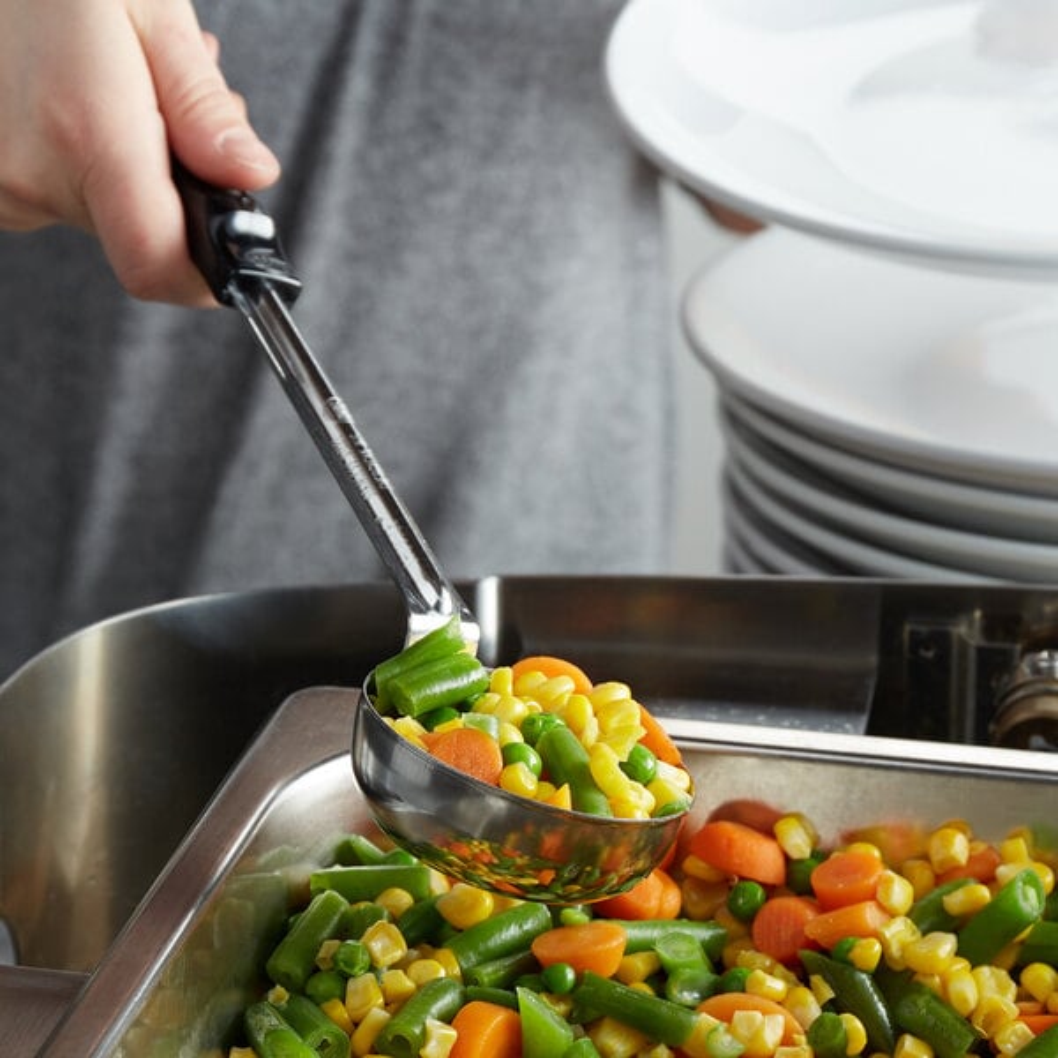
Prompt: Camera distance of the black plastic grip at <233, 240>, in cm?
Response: ~77.7 cm

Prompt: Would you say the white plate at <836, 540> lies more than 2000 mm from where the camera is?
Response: no

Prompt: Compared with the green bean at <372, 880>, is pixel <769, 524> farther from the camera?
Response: yes

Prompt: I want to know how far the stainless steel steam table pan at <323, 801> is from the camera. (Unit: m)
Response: ~0.731 m

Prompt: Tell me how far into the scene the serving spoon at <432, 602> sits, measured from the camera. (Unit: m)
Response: ~0.708 m

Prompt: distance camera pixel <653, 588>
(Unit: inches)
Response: ~31.3 in

